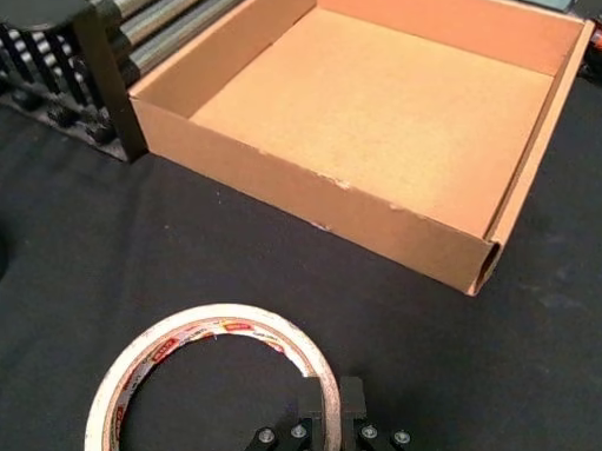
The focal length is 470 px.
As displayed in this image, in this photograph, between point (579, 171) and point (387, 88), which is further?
point (387, 88)

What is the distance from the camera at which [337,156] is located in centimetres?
26.8

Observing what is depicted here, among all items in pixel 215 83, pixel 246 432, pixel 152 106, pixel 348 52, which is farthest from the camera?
pixel 348 52

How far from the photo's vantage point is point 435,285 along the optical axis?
213 mm

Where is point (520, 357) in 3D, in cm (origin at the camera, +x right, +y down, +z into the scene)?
(9.2, 5.6, 19.0)

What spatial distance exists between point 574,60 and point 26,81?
315mm

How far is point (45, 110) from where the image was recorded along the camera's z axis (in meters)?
0.291

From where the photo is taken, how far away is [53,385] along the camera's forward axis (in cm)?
18.9

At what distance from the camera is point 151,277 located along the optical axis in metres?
0.221

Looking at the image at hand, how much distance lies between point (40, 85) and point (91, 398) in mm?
192

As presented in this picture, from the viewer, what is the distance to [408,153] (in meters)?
0.268

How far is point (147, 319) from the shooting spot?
0.206 meters

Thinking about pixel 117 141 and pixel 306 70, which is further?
pixel 306 70

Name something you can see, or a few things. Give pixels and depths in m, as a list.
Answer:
- white tape (218, 318): 0.193 m

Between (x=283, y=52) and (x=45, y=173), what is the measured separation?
176mm

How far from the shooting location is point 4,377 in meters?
0.192

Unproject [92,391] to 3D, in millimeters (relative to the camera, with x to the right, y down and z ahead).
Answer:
(-85, 68, 187)

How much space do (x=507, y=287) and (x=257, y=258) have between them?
0.118 m
